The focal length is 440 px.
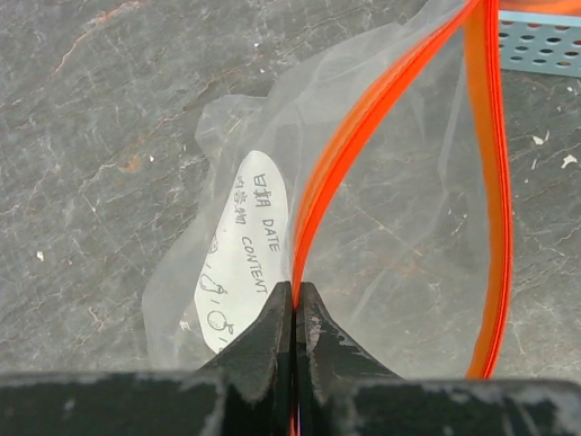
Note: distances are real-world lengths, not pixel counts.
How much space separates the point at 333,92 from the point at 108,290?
0.849 feet

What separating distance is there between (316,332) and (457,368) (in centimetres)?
25.3

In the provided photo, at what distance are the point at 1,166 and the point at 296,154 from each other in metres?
0.302

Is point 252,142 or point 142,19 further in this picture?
point 142,19

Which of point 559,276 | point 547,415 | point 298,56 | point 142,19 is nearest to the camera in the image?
point 547,415

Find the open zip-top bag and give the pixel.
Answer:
(250, 236)

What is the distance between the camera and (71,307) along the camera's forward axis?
0.401m

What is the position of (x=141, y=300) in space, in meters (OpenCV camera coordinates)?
(-0.129, 0.072, 0.382)

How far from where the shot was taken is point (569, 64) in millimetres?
290

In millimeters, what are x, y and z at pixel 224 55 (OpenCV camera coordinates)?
(-57, -140, 386)

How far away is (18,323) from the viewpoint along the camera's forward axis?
41.4 cm

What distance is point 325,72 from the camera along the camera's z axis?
0.357 m

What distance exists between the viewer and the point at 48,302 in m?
0.408

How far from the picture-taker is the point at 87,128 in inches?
16.42

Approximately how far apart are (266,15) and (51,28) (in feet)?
0.735

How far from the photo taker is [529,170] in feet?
1.020

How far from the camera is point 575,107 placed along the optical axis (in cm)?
30.7

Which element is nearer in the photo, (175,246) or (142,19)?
(175,246)
